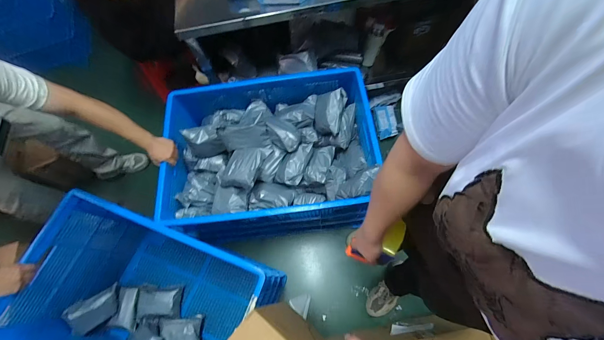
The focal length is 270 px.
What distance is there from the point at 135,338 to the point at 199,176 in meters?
0.717

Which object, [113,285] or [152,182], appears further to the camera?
[152,182]

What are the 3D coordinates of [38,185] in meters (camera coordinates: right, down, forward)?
(-1.017, 0.060, 1.039)

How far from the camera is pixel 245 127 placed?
961 millimetres

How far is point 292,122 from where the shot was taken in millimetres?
1087

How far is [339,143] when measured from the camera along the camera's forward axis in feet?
3.593

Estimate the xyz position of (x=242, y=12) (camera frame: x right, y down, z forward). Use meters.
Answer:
(-0.207, -0.552, 0.943)

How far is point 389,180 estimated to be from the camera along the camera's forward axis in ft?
1.293

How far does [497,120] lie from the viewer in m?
0.207

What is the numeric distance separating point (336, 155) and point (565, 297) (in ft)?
3.221

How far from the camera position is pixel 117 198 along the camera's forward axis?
163.2cm

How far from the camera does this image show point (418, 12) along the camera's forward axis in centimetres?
120.7

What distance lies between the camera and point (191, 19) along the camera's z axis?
1353 millimetres

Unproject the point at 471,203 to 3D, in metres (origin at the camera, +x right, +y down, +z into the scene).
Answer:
(0.142, 0.028, 0.226)

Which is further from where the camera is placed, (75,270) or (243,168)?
(75,270)

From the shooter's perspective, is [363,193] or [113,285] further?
[113,285]

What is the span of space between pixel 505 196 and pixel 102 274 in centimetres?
141.5

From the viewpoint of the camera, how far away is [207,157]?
3.515ft

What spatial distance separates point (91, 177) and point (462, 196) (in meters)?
1.816

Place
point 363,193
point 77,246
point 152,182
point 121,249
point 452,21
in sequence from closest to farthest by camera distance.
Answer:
point 363,193 < point 77,246 < point 121,249 < point 452,21 < point 152,182

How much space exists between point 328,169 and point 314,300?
0.605 meters

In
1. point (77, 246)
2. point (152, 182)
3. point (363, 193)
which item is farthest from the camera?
point (152, 182)

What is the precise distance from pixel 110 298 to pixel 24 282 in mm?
362
